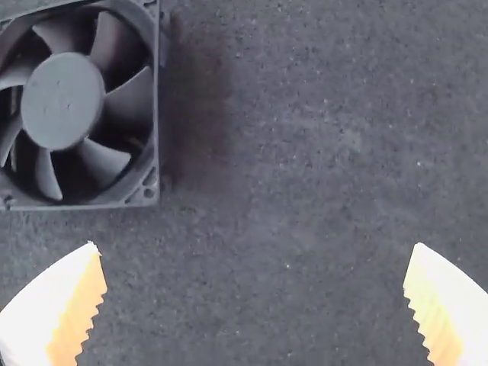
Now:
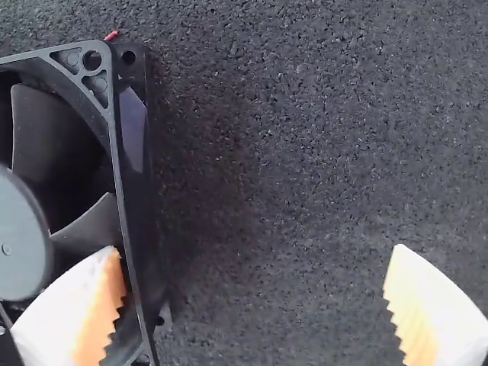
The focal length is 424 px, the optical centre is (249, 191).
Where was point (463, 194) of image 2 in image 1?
[366, 94]
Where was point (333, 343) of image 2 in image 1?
[288, 208]
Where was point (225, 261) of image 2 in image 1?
[208, 139]
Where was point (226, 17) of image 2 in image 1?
out of view
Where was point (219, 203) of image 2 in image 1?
[205, 100]
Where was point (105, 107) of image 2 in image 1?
[151, 19]
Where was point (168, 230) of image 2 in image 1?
[172, 119]
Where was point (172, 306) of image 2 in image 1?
[171, 178]
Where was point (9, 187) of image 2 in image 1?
[82, 68]
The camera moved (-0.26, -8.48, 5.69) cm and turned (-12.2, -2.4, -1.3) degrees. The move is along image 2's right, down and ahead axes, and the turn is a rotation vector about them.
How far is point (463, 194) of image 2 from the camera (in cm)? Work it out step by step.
In image 1: (366, 94)
Lens distortion: too large to triangulate
Estimated depth ~ 11.6 cm
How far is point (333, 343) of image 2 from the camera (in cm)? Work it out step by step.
In image 1: (288, 208)
Lens distortion: too large to triangulate
Estimated depth ~ 13.3 cm
